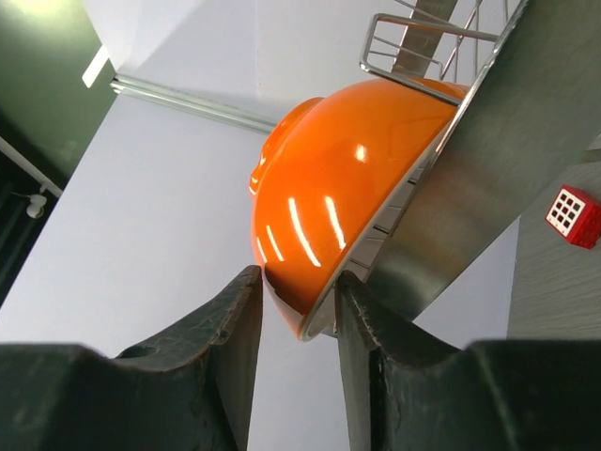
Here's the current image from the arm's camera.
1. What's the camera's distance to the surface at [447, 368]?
4 cm.
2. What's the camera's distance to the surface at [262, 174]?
15 cm.
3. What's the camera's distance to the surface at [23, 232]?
216 cm.
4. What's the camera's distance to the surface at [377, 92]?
13 cm.
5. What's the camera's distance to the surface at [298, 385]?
75 cm.
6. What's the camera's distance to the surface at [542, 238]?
71 cm.
